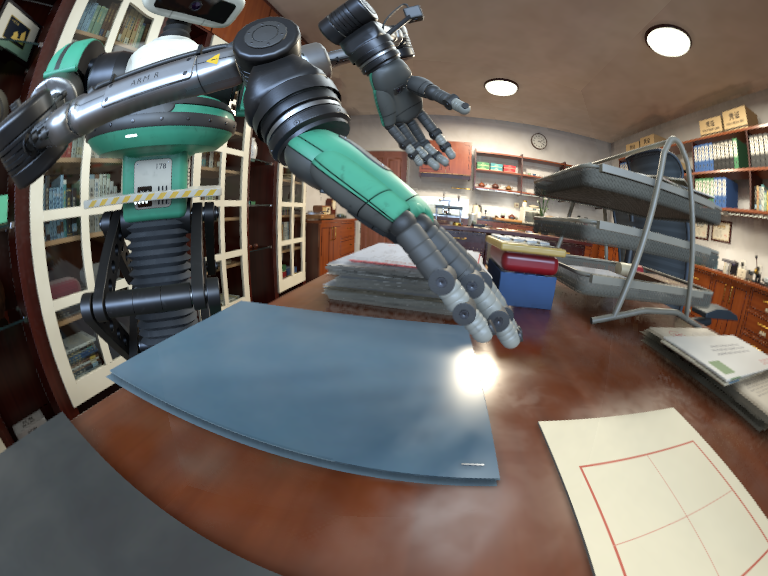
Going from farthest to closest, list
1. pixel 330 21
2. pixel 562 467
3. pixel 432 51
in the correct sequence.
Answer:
1. pixel 432 51
2. pixel 330 21
3. pixel 562 467

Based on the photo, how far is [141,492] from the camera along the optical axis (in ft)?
0.27

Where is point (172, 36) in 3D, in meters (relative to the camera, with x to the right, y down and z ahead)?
(-0.383, -0.455, 0.283)

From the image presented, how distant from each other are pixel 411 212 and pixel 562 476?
0.554ft

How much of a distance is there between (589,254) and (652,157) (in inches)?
154.09

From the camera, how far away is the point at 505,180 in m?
4.43

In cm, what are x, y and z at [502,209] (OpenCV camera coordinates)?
(201.8, -133.7, 456.7)

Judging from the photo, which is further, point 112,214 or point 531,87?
point 531,87

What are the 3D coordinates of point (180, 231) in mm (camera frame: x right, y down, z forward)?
(-403, -112, 473)

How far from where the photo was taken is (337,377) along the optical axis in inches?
8.17

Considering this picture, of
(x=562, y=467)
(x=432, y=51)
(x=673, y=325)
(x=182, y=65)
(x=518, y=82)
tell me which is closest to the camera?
(x=562, y=467)

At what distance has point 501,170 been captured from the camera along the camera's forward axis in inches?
165.58

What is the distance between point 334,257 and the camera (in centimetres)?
342.5

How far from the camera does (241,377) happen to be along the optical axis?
19.3 cm

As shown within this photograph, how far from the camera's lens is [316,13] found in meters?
1.67

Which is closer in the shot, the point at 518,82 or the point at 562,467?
the point at 562,467

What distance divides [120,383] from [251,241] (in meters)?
2.45

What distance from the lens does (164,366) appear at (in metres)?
0.19

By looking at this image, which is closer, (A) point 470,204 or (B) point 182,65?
(B) point 182,65

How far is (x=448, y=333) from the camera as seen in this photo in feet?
0.98

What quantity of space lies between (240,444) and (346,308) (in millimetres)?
252

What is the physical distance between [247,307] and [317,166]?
0.26 m

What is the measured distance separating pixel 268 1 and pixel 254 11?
0.26 m
